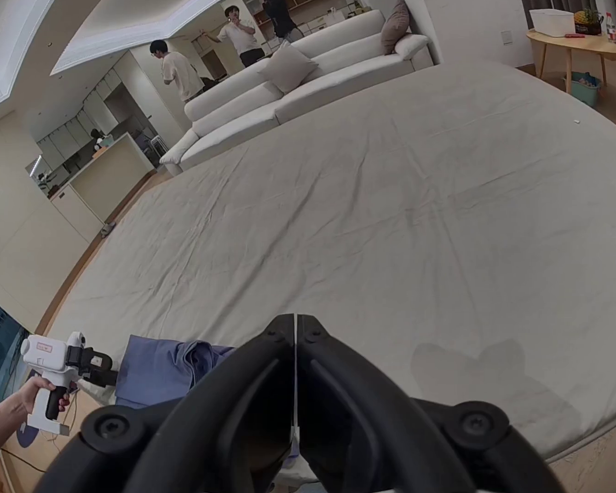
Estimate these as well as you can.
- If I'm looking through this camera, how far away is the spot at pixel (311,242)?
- about 0.471 m
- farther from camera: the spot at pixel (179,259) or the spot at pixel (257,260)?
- the spot at pixel (179,259)
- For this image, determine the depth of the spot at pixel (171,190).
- about 1.140 m
